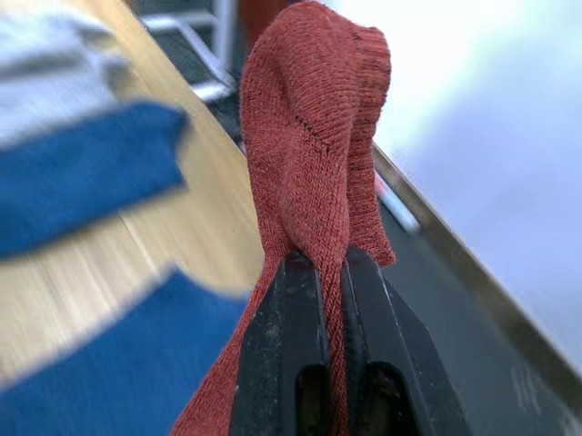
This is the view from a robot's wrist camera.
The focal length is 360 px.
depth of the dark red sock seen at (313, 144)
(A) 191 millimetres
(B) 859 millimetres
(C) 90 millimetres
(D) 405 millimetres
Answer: (C) 90 millimetres
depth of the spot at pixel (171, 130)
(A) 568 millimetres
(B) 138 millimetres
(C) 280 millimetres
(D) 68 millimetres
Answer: (C) 280 millimetres
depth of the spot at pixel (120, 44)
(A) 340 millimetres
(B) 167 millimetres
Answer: (A) 340 millimetres
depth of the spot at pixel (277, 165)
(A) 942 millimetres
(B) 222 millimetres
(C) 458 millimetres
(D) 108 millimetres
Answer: (D) 108 millimetres
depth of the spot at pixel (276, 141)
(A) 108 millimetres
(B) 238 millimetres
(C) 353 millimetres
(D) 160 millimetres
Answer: (A) 108 millimetres
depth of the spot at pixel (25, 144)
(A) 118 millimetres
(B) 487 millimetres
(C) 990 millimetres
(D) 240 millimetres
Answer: (D) 240 millimetres
